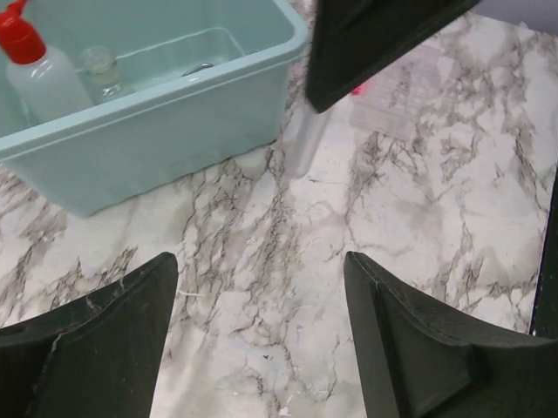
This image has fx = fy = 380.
* **the squeeze bottle approach depth from the fingertips:** 24.9 cm
* **viewer distance to the teal bin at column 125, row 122:** 29.8 cm
* **side shift to align with the teal bin:** 11.4 cm to the left
* **depth reading for the small vial:** 38.5 cm
* **left or right from the gripper to the squeeze bottle:** Left
